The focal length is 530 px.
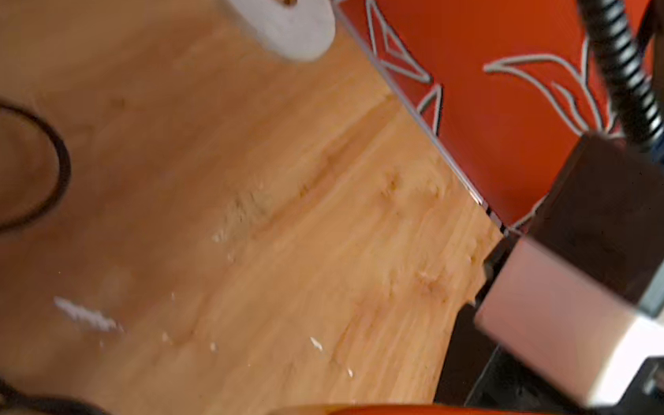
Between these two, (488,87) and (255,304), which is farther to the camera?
(488,87)

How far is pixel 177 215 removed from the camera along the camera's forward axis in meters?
0.396

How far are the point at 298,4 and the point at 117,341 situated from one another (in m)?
0.341

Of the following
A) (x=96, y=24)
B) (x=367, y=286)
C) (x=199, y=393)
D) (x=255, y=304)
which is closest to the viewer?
(x=199, y=393)

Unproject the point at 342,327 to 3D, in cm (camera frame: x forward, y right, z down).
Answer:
(43.1, 1.0, 8.9)

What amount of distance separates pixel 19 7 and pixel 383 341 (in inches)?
11.75

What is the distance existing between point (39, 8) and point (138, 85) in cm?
5.8

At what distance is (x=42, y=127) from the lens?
0.374 meters

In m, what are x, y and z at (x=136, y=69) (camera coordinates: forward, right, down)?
(0.429, -0.117, -0.081)

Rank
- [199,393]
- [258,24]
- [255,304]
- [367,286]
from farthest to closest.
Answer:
[258,24]
[367,286]
[255,304]
[199,393]

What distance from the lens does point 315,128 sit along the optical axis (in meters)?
0.514

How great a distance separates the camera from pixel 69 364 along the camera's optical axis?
321 millimetres

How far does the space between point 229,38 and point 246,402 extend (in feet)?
0.908

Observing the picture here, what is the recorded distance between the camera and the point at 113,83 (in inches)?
16.30

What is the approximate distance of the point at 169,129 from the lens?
42.3 cm

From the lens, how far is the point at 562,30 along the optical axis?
1.886 feet

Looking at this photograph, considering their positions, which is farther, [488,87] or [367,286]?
[488,87]

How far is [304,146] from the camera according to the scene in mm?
495

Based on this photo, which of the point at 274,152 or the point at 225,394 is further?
the point at 274,152

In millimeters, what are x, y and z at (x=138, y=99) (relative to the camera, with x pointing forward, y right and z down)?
(420, -115, -61)

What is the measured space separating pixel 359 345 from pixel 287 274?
77 mm

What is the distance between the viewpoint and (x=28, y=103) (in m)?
0.376

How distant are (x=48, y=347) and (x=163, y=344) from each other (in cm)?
5.3
